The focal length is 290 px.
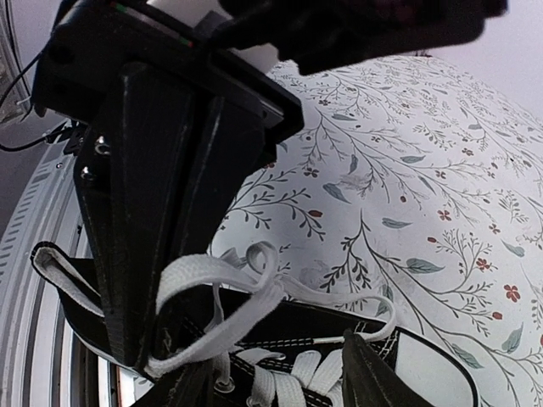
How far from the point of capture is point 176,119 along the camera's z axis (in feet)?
0.23

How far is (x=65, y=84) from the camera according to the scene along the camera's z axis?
0.230ft

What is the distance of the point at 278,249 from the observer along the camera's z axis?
0.21 m

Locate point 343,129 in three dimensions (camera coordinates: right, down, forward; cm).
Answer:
(8.5, -8.8, 33.5)

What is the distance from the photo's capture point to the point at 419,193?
25.0cm

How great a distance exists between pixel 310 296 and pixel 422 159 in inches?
8.11

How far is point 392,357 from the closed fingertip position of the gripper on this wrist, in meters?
0.06

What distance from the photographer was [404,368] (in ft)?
0.35

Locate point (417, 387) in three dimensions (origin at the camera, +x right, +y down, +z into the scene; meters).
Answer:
(0.064, 0.082, 0.098)

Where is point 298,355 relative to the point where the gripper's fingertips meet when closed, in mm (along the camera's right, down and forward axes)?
(10, 15, 21)

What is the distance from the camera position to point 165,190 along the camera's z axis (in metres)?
0.07

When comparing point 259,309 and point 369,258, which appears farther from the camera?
point 369,258

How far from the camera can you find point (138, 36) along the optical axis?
0.06m

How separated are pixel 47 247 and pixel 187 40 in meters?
0.13

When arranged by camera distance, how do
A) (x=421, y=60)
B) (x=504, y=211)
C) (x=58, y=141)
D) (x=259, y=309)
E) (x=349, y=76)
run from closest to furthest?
1. (x=259, y=309)
2. (x=504, y=211)
3. (x=58, y=141)
4. (x=349, y=76)
5. (x=421, y=60)

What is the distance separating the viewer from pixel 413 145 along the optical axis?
30.9cm

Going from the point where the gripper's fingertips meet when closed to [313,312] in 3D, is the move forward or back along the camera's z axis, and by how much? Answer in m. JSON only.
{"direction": "forward", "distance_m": 0.047}

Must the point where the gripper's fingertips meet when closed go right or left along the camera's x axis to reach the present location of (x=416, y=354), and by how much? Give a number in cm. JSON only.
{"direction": "right", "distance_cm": 6.6}

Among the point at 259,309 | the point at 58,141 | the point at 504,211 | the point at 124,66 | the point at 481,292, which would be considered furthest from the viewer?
the point at 58,141

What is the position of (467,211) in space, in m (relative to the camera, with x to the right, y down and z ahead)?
(0.184, 0.009, 0.230)

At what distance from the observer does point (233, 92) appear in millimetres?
85

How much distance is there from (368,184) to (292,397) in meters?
0.21

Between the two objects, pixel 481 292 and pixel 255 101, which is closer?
pixel 255 101

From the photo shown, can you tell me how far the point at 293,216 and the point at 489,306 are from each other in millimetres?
173

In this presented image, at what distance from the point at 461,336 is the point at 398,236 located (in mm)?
94

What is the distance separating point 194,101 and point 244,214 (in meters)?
0.17

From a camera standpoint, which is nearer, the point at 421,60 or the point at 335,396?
the point at 335,396
